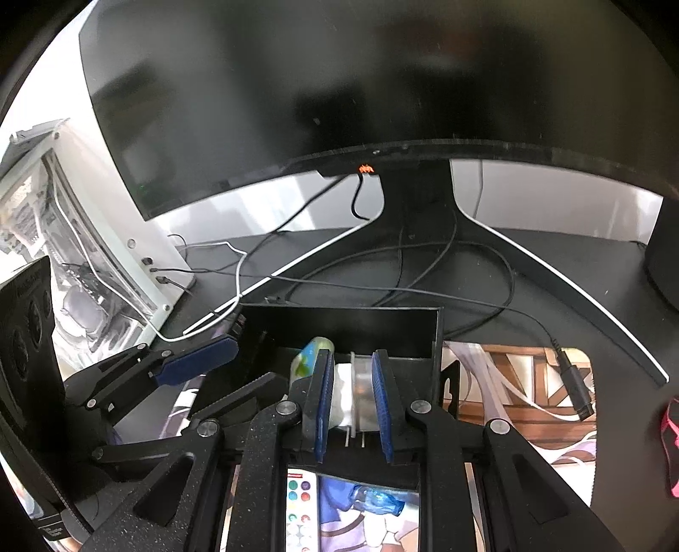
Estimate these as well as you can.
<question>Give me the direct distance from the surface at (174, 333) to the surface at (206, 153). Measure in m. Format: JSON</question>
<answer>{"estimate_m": 0.311}</answer>
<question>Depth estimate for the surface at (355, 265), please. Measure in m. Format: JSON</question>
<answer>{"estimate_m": 0.342}</answer>
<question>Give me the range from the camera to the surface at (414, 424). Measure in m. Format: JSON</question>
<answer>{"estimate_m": 0.075}</answer>
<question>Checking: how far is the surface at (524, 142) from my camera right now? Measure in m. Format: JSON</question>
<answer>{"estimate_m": 0.098}</answer>
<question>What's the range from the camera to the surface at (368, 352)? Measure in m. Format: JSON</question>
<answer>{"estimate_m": 0.232}</answer>
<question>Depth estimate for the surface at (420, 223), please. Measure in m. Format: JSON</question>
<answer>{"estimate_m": 0.326}</answer>
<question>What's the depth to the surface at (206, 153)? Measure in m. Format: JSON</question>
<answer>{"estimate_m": 0.161}</answer>
